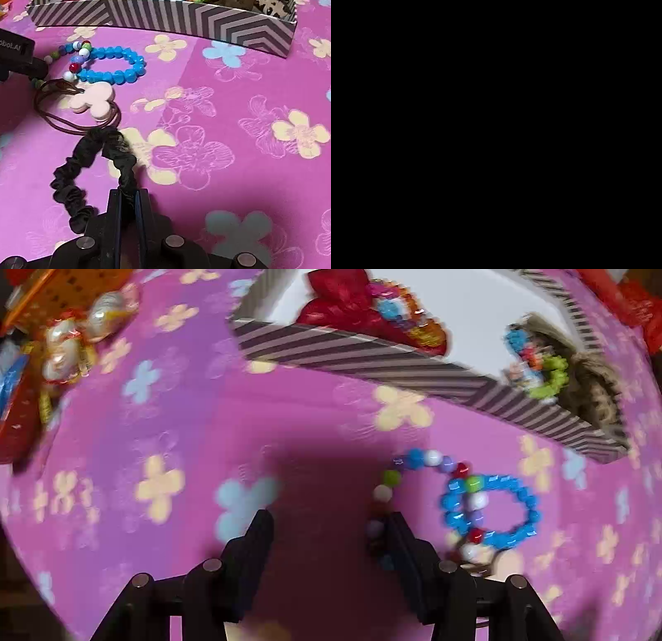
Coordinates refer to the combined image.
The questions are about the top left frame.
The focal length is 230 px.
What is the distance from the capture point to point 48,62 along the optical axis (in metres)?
0.214

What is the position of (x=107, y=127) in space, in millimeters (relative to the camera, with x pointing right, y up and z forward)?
(-39, 5, 155)

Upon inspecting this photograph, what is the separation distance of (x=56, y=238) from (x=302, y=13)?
1.122ft

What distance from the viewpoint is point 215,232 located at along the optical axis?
116mm

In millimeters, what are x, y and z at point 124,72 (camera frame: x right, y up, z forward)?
(-32, 50, 180)

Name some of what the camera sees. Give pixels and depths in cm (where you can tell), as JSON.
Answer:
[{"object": "multicoloured bracelet", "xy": [80, 52]}, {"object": "striped open box", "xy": [159, 15], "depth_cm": 19.7}, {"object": "blue bracelet", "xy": [114, 67]}, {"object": "pink flower pendant", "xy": [91, 101], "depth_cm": 16.9}, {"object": "black scrunchie", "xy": [80, 157], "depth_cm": 14.4}]

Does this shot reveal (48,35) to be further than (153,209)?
Yes

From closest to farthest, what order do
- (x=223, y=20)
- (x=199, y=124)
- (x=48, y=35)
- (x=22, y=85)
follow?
1. (x=199, y=124)
2. (x=223, y=20)
3. (x=22, y=85)
4. (x=48, y=35)

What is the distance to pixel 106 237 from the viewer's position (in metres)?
0.074

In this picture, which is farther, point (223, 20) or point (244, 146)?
point (223, 20)

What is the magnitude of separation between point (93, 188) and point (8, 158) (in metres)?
0.085

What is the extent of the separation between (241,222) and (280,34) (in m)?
0.147

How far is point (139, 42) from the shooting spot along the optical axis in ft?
0.694

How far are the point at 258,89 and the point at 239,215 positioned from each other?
0.312 feet

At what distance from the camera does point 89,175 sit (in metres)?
0.141

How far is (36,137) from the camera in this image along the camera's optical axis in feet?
0.537

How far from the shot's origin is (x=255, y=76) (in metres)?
0.173

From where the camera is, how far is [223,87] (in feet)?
0.557
